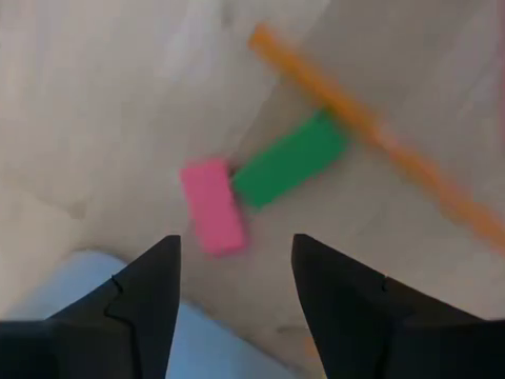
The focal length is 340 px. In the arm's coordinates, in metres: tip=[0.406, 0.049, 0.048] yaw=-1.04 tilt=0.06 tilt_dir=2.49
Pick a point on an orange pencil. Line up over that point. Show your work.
Orange pencil: at (469, 212)
Where the gripper would land: (235, 196)
Gap right in the image ≈ 0.106 m
Gap up in the image ≈ -0.005 m
Image right, in the arm's axes = (cos(yaw), sin(yaw)) = (cos(-1.04), sin(-1.04)) = (0.506, -0.862)
Image up, in the arm's axes = (-sin(yaw), cos(yaw)) = (0.862, 0.506)
Move = gap right × image right + gap up × image up = 0.106 × (0.506, -0.862) + (-0.005) × (0.862, 0.506) = (0.049, -0.094) m
Goal = tip + move = (0.406, 0.049) + (0.049, -0.094) = (0.455, -0.045) m
Length of the move = √(0.049² + (-0.094)²) = 0.106 m
Lined up to begin with (within 0.02 m)? 0.106 ≥ 0.02, so no
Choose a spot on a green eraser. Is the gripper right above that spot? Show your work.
Green eraser: at (296, 158)
Where the gripper would land: (235, 196)
Gap right in the image ≈ 0.026 m
Gap up in the image ≈ 0.018 m
Image right, in the arm's axes = (cos(yaw), sin(yaw)) = (cos(-1.04), sin(-1.04)) = (0.506, -0.862)
Image up, in the arm's axes = (-sin(yaw), cos(yaw)) = (0.862, 0.506)
Move = gap right × image right + gap up × image up = 0.026 × (0.506, -0.862) + 0.018 × (0.862, 0.506) = (0.029, -0.013) m
Goal = tip + move = (0.406, 0.049) + (0.029, -0.013) = (0.435, 0.036) m
Length of the move = √(0.029² + (-0.013)²) = 0.032 m
Lined up (within 0.02 m)? 0.032 ≥ 0.02, so no
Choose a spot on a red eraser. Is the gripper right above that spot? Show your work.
Red eraser: at (205, 177)
Where the gripper would land: (235, 196)
Gap right in the image ≈ -0.013 m
Gap up in the image ≈ 0.009 m
Image right, in the arm's axes = (cos(yaw), sin(yaw)) = (cos(-1.04), sin(-1.04)) = (0.506, -0.862)
Image up, in the arm's axes = (-sin(yaw), cos(yaw)) = (0.862, 0.506)
Move = gap right × image right + gap up × image up = -0.013 × (0.506, -0.862) + 0.009 × (0.862, 0.506) = (0.001, 0.016) m
Goal = tip + move = (0.406, 0.049) + (0.001, 0.016) = (0.407, 0.065) m
Length of the move = √(0.001² + 0.016²) = 0.016 m
Lined up (within 0.02 m)? 0.016 < 0.02, so yes
